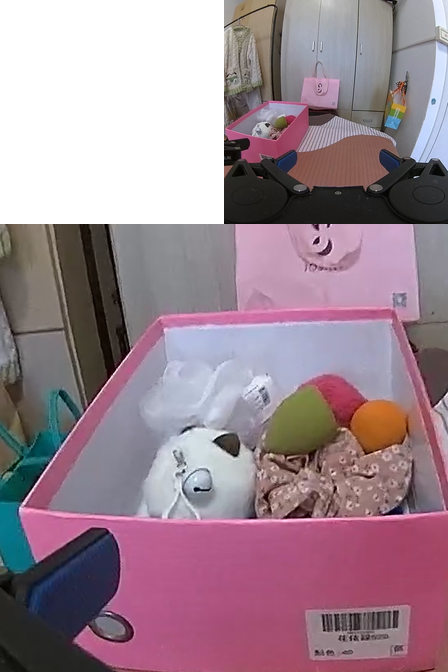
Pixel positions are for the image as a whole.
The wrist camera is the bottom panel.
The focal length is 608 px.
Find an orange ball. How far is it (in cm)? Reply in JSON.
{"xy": [380, 420], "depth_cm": 41.3}
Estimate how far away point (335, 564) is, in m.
0.26
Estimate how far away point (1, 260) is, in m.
1.20
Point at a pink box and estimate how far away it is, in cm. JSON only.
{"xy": [220, 583], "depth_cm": 26.3}
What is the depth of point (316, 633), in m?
0.28
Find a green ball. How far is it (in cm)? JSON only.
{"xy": [299, 420], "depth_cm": 40.8}
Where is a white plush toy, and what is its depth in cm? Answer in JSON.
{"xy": [204, 473], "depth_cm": 36.0}
